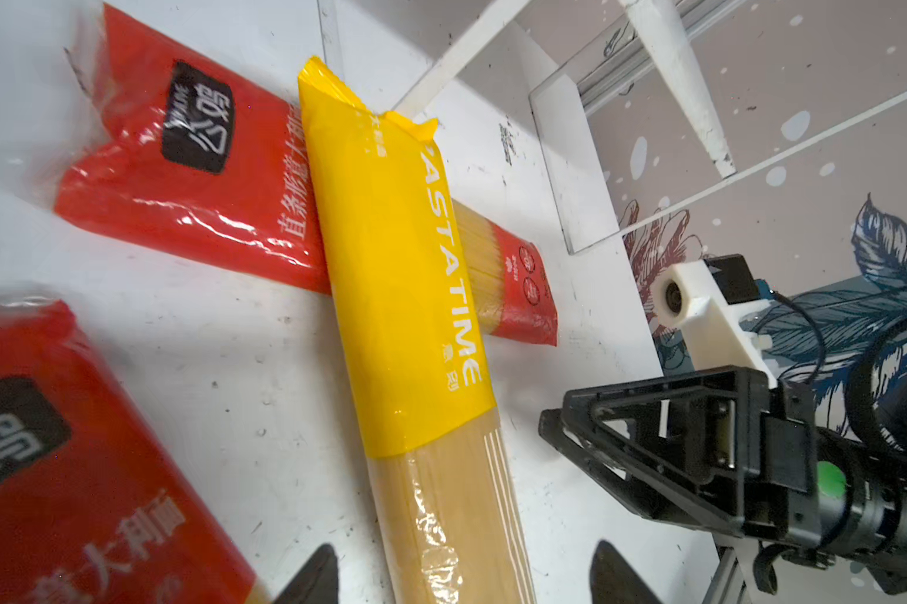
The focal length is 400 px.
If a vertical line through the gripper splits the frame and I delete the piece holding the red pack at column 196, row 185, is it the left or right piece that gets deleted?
left
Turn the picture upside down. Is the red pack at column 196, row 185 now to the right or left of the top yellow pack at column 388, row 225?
right
